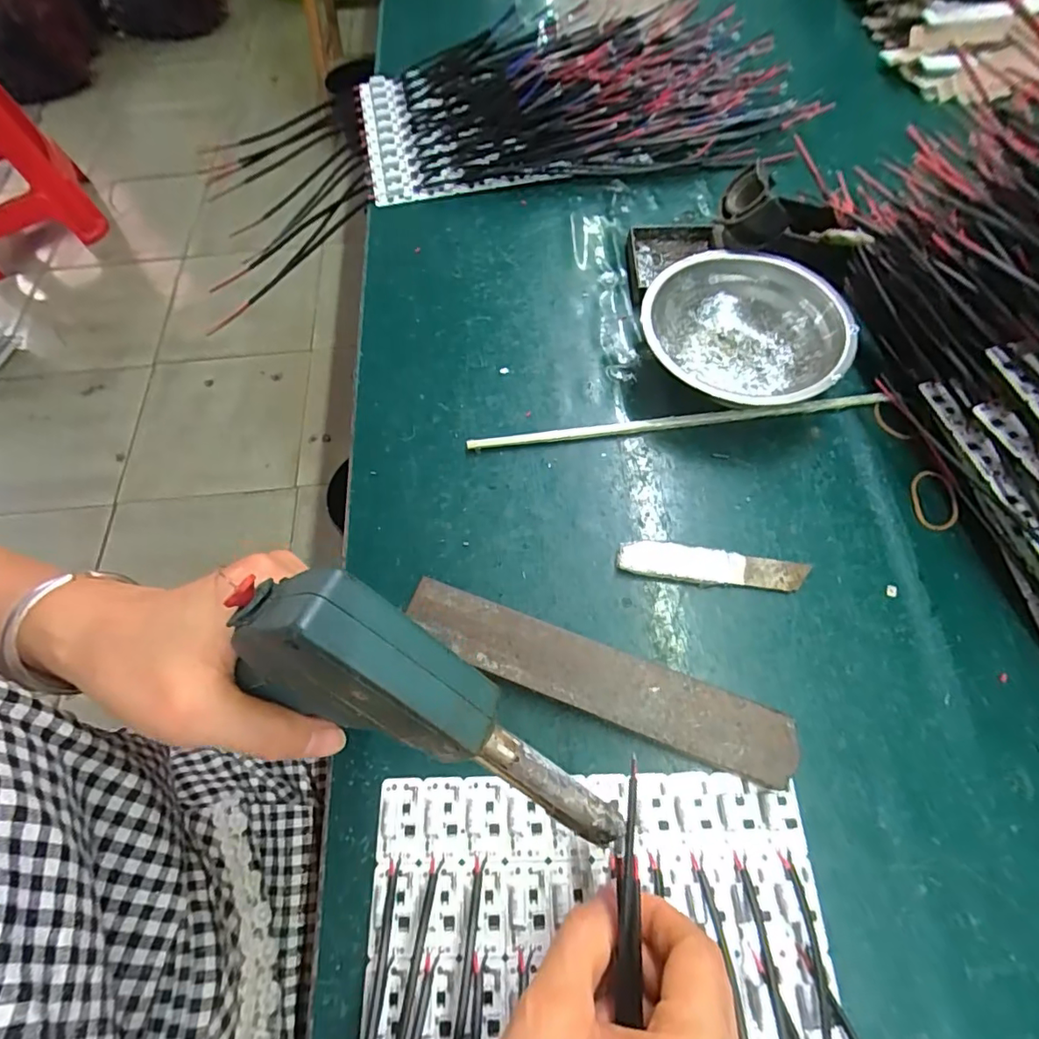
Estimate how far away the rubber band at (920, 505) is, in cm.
31.3
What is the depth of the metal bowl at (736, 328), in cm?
35.1
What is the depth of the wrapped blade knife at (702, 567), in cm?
30.0
